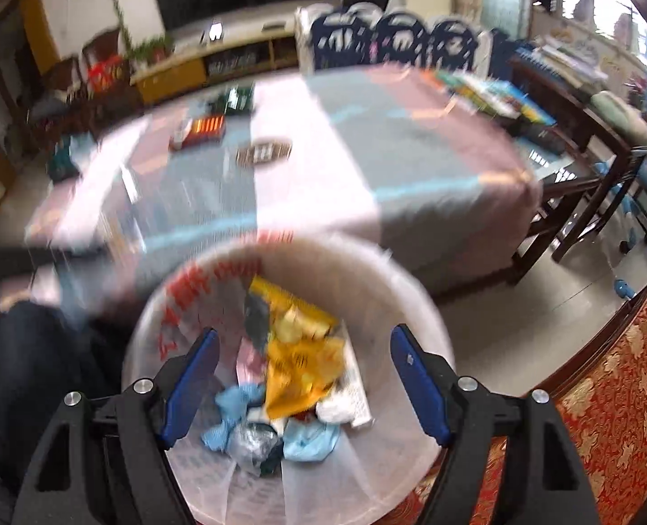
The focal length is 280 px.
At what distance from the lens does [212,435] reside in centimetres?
23.5

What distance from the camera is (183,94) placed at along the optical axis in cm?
187.9

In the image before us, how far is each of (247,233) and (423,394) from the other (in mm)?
247

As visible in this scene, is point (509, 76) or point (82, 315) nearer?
point (82, 315)

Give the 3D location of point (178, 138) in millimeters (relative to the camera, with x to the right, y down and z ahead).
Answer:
(-249, -216, 397)

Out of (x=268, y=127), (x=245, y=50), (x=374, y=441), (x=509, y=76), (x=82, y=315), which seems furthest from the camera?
(x=245, y=50)

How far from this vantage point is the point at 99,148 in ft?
1.574

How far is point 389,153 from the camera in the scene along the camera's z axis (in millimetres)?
355

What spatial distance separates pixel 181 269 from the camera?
0.821ft

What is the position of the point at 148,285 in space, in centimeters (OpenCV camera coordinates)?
(-19.3, 2.7, 26.2)

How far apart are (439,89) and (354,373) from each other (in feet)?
1.840

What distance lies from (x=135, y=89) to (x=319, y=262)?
2.576 metres

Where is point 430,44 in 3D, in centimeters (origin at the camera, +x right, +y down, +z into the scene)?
(68.9, -134.5, 121.9)

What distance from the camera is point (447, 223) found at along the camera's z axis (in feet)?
1.012

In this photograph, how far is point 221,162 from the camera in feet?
1.227

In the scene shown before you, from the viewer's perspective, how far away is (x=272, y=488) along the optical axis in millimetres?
210

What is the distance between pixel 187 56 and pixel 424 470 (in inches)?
102.16

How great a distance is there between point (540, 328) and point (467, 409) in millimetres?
862

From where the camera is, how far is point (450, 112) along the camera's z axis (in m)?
0.424

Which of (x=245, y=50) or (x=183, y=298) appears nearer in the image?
(x=183, y=298)

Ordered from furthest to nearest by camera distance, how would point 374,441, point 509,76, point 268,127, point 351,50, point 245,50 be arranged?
point 245,50
point 509,76
point 351,50
point 268,127
point 374,441

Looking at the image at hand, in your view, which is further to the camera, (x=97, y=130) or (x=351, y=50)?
(x=97, y=130)

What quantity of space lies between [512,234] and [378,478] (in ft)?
1.228
